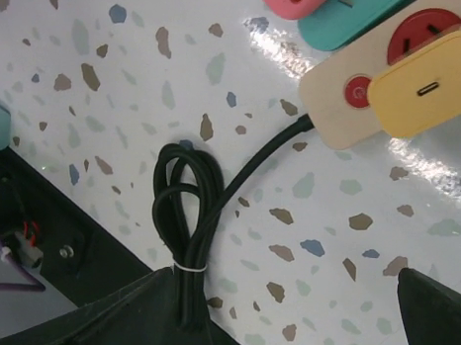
Query: After turning this image 90 degrees to the right, is the yellow plug in the bottom or top half?
Result: bottom
Query: Counting pixel columns from the left edge, does the yellow plug come after the middle column?
Result: yes
